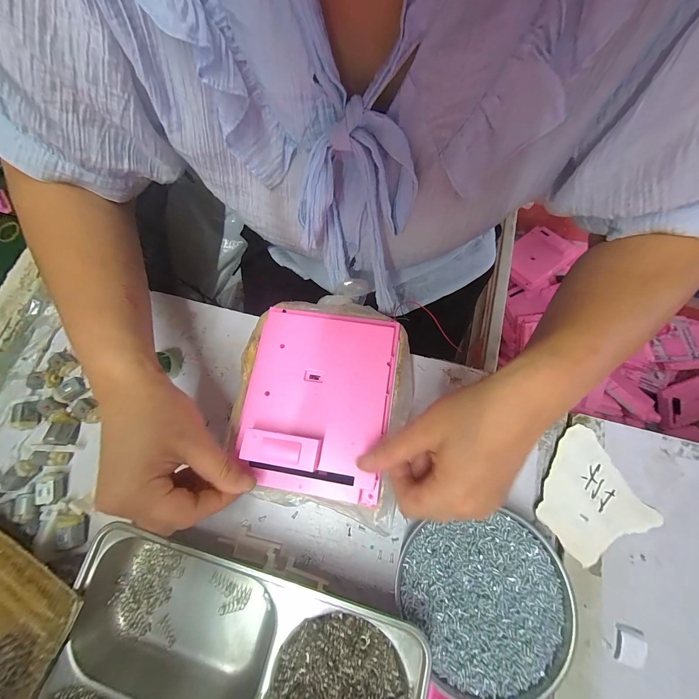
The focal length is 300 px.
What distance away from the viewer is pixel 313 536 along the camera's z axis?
278mm

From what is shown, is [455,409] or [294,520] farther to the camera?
[294,520]

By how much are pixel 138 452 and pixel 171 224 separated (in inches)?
29.14

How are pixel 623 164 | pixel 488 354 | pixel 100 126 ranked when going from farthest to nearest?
pixel 488 354, pixel 100 126, pixel 623 164

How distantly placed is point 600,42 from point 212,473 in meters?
0.328

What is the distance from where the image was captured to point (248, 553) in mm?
273

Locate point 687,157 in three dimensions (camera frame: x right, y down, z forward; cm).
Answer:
(20.0, -11.4, 17.5)

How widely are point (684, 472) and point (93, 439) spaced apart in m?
0.587

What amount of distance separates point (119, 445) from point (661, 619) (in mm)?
430

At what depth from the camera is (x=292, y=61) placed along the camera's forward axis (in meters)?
0.158

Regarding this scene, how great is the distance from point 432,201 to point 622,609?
36.4 cm

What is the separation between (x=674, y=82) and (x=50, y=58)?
1.110 ft

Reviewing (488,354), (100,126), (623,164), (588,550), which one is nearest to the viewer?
(623,164)

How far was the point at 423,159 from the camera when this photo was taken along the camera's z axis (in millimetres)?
204

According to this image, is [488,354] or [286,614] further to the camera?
[488,354]

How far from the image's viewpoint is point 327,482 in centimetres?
23.8

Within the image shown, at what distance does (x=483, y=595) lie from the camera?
0.813ft

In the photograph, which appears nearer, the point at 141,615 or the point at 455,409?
the point at 455,409

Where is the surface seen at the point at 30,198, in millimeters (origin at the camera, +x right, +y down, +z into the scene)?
(-267, -126, 247)

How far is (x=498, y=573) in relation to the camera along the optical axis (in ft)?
0.825

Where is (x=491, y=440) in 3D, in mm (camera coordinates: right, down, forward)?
(88, 56, 184)

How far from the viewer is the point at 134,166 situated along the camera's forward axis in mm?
244

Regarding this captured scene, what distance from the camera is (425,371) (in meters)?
0.313
